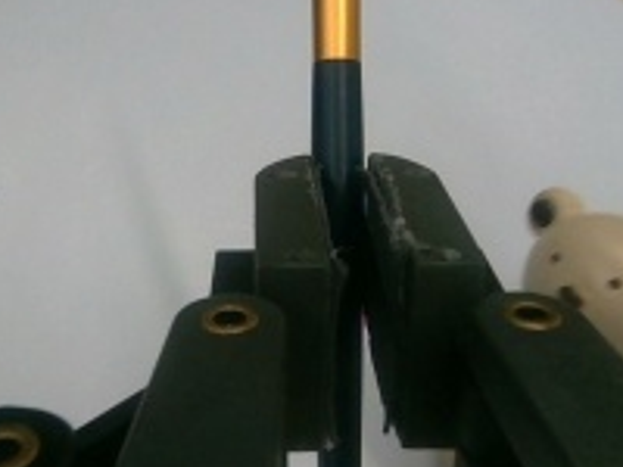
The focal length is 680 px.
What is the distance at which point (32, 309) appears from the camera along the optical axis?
0.212m

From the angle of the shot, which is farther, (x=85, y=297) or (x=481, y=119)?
(x=481, y=119)

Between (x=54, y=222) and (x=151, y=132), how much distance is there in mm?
52

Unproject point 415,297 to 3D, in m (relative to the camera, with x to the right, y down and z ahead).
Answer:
(0.012, 0.007, 0.077)

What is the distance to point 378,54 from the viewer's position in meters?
0.293

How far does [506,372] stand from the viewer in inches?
2.61

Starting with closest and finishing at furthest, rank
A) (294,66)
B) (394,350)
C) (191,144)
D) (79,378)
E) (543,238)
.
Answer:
(394,350) < (543,238) < (79,378) < (191,144) < (294,66)

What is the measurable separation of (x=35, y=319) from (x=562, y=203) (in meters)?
0.161

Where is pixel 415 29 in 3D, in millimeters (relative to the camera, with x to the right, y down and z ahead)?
(46, -91, 304)

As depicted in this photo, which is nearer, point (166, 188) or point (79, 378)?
point (79, 378)

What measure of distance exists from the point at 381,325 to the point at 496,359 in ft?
0.067

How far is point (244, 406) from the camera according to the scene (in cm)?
6.1

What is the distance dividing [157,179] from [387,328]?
17.9 cm

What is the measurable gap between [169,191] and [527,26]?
0.592 feet

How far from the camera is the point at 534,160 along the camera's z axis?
0.855 ft

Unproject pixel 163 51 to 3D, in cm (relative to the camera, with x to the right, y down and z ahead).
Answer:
(-6.3, -7.8, 28.8)

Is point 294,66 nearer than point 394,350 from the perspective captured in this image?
No

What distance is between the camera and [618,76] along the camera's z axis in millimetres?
291

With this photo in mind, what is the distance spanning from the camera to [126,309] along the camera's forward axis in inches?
8.42

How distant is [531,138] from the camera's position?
26.7cm

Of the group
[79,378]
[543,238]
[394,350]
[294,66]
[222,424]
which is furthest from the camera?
[294,66]

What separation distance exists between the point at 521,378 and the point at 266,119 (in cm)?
21.4

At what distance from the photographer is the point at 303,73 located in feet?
0.930
